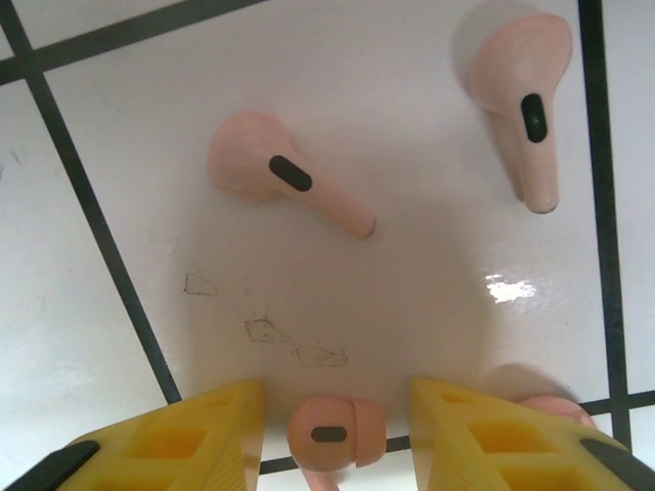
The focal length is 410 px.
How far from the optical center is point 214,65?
0.241 ft

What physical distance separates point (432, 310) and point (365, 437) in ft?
0.10

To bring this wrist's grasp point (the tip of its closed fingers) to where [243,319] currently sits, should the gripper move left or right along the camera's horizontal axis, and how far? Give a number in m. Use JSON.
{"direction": "left", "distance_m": 0.021}

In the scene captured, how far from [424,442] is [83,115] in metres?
0.09

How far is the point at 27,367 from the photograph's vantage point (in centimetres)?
9.5

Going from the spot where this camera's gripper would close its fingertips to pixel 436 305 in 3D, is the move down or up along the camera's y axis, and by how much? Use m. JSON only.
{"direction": "up", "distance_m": 0.023}

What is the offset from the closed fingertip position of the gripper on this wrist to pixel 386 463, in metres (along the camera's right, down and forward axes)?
(0.012, 0.018, 0.005)

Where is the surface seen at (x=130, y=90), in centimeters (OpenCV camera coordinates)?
(-3.7, -3.0, 7.6)

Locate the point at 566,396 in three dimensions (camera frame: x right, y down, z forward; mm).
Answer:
(54, 33, 91)

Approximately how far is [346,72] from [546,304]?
6.2cm

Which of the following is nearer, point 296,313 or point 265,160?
point 265,160

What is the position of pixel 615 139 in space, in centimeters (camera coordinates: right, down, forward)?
(5.4, -2.0, 7.4)

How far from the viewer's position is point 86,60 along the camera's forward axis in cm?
7.4

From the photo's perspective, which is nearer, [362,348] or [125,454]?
[125,454]

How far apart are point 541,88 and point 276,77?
44 millimetres

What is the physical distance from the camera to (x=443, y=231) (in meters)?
0.08

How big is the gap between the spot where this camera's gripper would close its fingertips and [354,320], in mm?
20

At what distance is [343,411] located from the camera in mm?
89

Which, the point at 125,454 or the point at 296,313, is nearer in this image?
the point at 125,454

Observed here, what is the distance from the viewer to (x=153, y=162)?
79 mm

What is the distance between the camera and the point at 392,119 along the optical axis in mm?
75

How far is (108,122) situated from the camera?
0.254 feet

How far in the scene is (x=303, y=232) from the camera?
8.2 centimetres

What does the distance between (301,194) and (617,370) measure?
3.14 inches

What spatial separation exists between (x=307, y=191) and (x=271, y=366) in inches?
1.75
